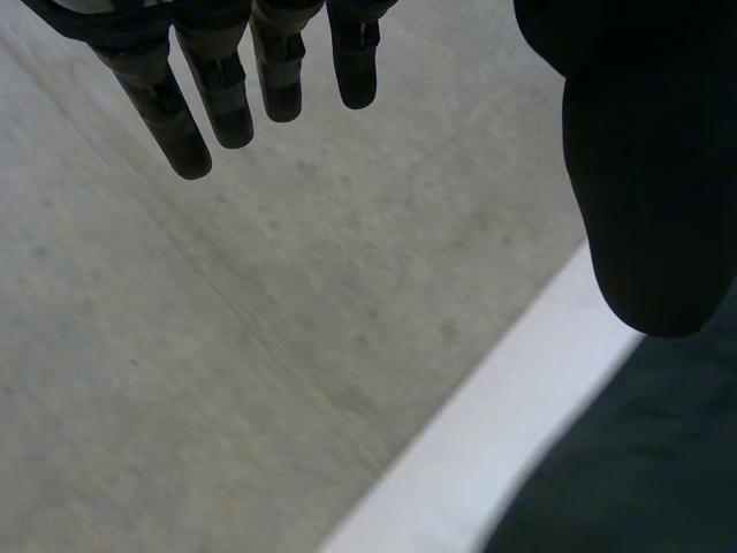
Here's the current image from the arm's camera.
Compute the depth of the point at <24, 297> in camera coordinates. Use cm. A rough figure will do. About 51 centimeters.
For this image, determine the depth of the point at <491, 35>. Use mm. About 887 millimeters.
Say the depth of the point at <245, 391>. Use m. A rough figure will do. About 0.57 meters.
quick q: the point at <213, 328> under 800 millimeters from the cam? Yep.
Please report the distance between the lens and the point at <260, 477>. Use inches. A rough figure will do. About 22 inches.
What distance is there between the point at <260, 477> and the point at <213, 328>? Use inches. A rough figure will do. About 8 inches.
